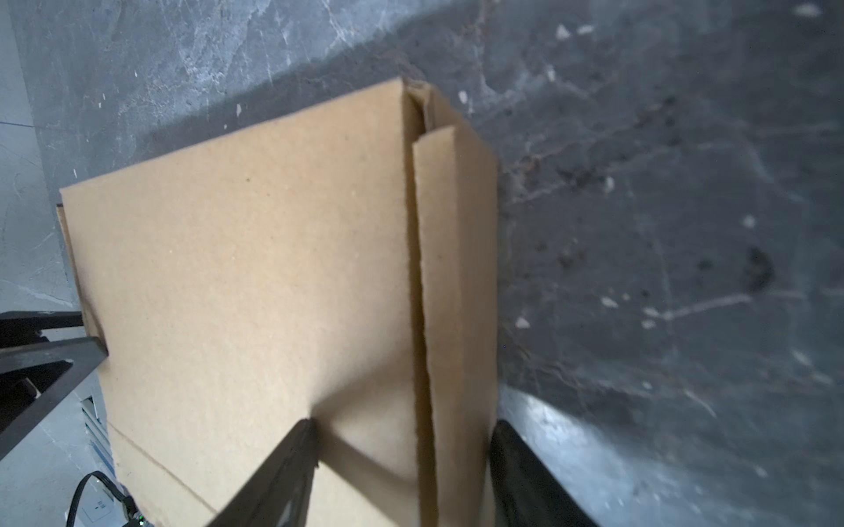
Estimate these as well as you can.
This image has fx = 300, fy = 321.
Identify whether the cardboard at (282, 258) is left or right of the gripper in the image.
A. left
B. right
Answer: A
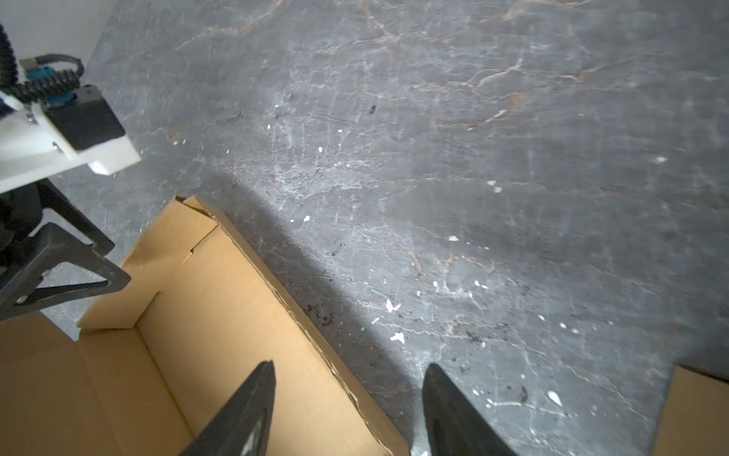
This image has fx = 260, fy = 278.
Identify whether the box at (122, 391) is left or right of the gripper in the image.
A. right
B. left
Answer: B
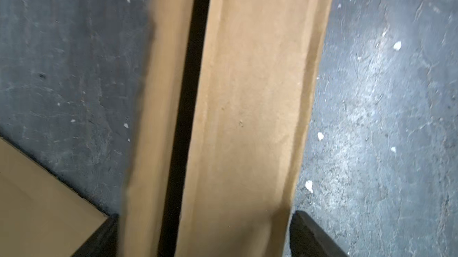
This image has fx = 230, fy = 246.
Identify whether the cardboard at (18, 221) is left or right of the gripper in the image.
A. left
B. right
Answer: A
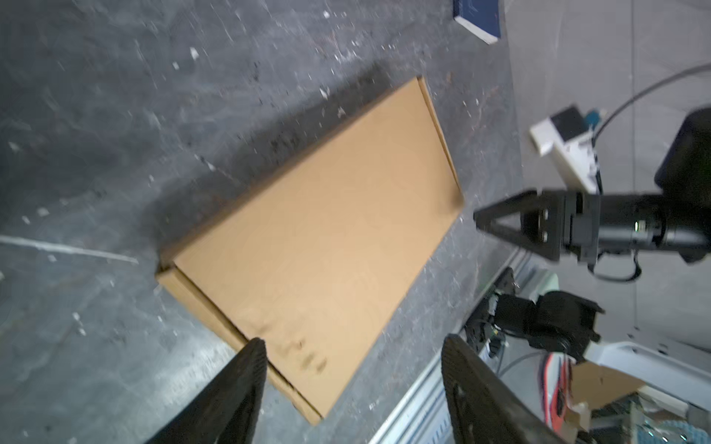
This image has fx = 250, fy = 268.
Identify whether the box at (300, 272) is left or right of the gripper in the image.
A. left
B. right
Answer: A
